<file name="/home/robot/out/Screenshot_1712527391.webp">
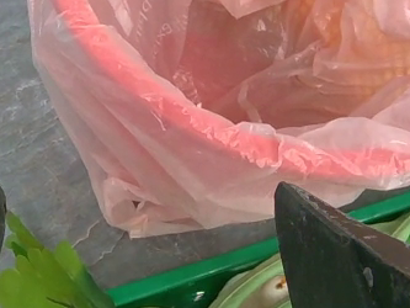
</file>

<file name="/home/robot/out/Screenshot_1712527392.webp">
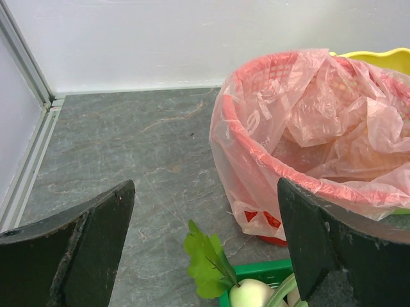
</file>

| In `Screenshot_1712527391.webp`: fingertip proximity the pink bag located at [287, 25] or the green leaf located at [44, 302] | green leaf |
